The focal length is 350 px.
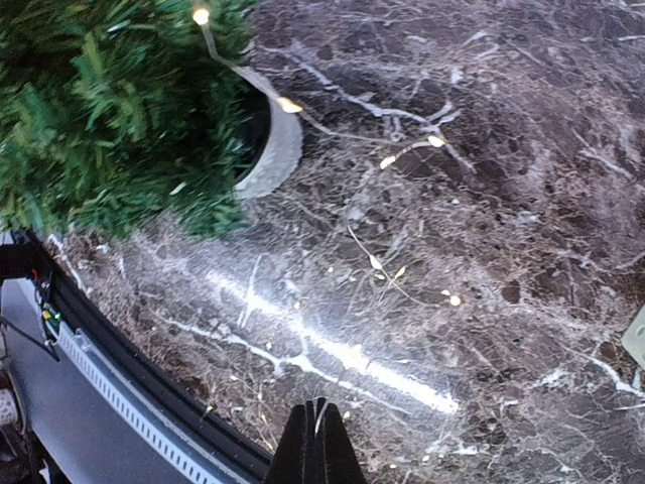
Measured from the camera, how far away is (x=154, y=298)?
35.2 centimetres

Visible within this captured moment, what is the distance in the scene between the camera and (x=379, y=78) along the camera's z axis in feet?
0.840

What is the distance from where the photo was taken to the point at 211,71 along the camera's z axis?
146 mm

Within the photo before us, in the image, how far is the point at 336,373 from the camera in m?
0.273

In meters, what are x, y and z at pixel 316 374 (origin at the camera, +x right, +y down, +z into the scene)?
(0.003, 0.112, 0.279)

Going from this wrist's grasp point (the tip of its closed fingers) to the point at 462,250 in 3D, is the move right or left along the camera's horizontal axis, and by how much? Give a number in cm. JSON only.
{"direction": "right", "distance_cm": 10.8}

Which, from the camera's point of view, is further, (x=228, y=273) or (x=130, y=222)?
(x=228, y=273)

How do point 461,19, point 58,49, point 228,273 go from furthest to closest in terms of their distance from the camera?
point 228,273
point 461,19
point 58,49

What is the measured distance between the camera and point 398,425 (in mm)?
252

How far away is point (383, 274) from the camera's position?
10.15 inches

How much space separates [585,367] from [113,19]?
351 mm

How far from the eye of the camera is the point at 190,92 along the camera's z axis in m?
0.150

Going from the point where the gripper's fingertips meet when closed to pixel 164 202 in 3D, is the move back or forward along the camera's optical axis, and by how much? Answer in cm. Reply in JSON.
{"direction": "forward", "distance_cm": 3.2}

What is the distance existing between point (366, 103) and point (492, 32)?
12.5cm

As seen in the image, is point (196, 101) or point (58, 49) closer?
point (58, 49)

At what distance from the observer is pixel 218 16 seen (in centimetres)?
11.2

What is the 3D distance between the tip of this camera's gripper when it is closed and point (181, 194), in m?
0.095

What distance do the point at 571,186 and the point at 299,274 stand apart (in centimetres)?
22.7

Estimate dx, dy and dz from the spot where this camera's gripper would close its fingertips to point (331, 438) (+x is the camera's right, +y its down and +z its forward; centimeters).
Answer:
(0.4, -0.6, -2.1)

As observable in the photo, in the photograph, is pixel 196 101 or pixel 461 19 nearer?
pixel 196 101

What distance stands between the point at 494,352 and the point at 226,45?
257 mm

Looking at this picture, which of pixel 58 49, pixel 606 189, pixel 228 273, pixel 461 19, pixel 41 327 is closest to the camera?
pixel 58 49

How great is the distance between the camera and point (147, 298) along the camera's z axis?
358 mm

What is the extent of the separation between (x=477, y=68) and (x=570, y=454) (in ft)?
1.065

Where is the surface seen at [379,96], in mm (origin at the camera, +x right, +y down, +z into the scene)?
(53, -117, 257)

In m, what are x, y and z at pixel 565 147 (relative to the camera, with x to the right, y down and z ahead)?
(0.187, -0.070, 0.202)

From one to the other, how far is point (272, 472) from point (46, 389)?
2.322 feet
